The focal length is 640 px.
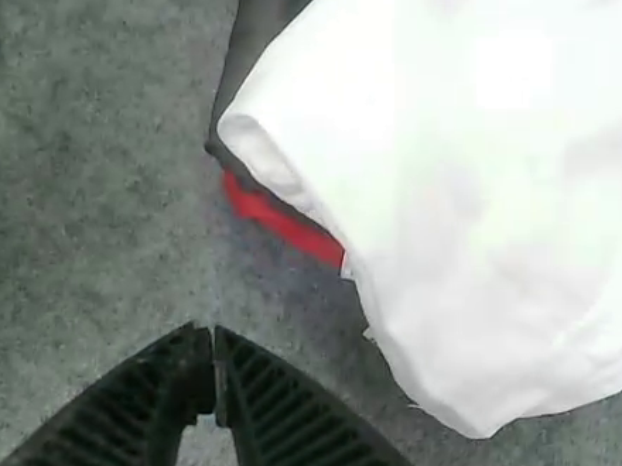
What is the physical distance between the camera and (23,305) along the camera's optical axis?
0.213 meters

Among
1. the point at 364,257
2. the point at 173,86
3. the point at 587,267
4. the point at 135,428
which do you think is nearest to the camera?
the point at 135,428

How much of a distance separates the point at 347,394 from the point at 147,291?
8.9 centimetres

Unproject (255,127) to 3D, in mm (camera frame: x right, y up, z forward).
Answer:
(-16, 30, 183)

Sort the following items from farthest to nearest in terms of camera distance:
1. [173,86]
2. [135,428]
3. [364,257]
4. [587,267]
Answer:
[173,86] > [587,267] > [364,257] > [135,428]

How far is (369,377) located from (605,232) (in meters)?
0.101

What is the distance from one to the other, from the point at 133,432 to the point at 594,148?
17.9cm

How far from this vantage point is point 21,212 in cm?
21.6

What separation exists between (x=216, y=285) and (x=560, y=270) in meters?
0.118

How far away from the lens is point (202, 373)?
0.401 ft

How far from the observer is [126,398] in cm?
10.5

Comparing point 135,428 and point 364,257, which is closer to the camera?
point 135,428

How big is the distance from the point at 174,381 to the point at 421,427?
0.178m

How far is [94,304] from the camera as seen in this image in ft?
0.728

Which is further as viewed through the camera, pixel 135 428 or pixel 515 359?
pixel 515 359

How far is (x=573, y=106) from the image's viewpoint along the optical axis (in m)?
0.220

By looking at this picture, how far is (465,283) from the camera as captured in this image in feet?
0.669

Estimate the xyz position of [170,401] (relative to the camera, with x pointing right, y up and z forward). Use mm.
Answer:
(-24, -29, 108)

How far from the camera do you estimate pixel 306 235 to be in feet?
0.790

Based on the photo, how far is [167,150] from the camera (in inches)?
9.42

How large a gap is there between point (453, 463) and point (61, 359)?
6.46 inches

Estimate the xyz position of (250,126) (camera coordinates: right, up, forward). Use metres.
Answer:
(-0.017, 0.030, 0.183)
